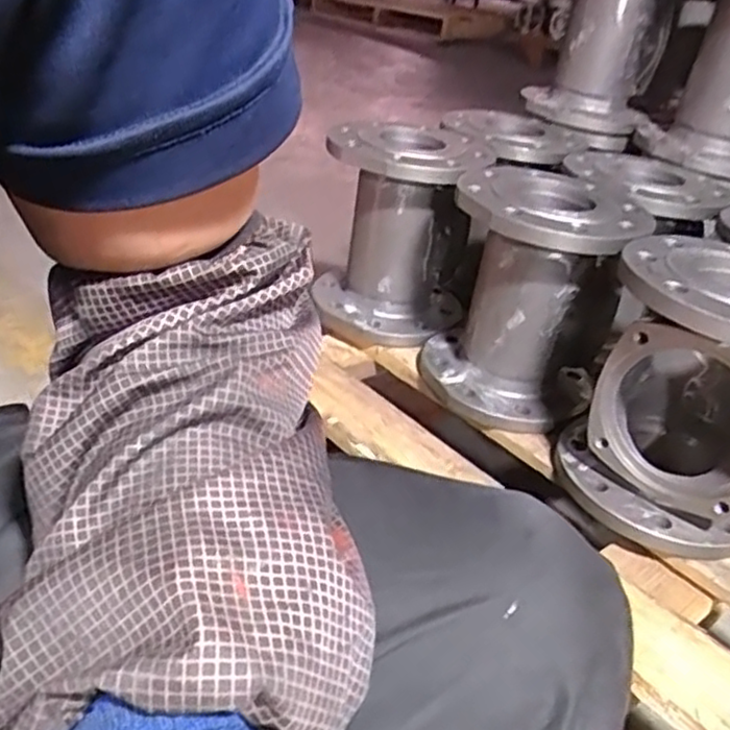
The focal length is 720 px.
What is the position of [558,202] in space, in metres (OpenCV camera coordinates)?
(0.186, -0.156, 0.689)

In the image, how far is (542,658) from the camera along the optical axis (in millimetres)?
231

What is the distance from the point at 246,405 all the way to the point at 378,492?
0.210 feet

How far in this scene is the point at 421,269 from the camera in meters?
0.865

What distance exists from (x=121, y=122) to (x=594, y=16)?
2.877 feet

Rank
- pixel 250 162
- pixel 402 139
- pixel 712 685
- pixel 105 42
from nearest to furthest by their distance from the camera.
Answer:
pixel 105 42 → pixel 250 162 → pixel 712 685 → pixel 402 139

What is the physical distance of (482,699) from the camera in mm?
230

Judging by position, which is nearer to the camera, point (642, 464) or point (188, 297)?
point (188, 297)

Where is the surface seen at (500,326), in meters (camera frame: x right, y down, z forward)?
(0.137, -0.039, 0.729)

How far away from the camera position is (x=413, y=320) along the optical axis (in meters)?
0.867

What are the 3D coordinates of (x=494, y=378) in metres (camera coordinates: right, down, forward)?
(0.139, 0.014, 0.766)

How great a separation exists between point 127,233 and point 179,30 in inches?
2.63

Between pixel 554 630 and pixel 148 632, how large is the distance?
130 mm

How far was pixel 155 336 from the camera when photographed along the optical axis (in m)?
0.252

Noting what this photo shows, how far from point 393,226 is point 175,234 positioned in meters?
0.596

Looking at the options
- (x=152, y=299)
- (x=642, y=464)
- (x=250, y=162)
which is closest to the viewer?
(x=250, y=162)

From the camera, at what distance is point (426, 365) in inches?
31.72

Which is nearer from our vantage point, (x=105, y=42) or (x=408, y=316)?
(x=105, y=42)

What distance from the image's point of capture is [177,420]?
0.775 feet

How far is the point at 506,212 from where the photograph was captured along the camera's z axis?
657mm

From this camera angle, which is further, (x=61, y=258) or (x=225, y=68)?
(x=61, y=258)

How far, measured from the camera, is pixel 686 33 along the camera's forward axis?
1041 millimetres

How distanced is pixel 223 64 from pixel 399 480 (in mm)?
161
